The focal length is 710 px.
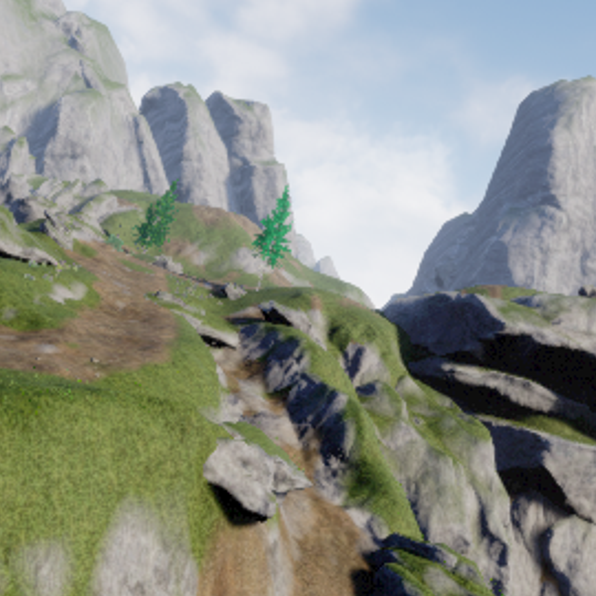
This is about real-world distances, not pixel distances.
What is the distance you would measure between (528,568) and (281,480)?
36.3m

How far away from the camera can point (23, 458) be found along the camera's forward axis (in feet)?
73.9

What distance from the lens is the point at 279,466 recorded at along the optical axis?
2907cm

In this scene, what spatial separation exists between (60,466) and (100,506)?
196cm

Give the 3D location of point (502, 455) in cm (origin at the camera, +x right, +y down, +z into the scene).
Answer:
(1595, 1298, 6252)

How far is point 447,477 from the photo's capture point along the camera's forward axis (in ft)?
168

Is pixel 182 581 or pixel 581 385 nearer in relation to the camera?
pixel 182 581

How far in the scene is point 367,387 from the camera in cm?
5723

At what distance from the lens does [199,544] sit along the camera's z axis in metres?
26.6

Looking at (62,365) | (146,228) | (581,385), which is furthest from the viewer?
(146,228)

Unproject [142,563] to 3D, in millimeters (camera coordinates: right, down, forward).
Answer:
(-5530, 9301, 24219)

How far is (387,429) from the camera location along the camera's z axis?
5382 cm

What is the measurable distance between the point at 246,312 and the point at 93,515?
40.1 m

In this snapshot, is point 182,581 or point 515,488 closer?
point 182,581

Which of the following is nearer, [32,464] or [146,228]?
[32,464]

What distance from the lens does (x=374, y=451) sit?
134ft

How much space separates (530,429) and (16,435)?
47.9 meters

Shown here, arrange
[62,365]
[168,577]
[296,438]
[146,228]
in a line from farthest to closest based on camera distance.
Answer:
[146,228] > [296,438] > [62,365] > [168,577]

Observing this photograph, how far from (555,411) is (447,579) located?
123ft

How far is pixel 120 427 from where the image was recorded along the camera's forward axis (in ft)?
83.7

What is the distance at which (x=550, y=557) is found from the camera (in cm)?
5857

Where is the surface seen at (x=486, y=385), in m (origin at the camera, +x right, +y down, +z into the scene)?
(15.15, 7.40, 63.93)

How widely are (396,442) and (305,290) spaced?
2025cm
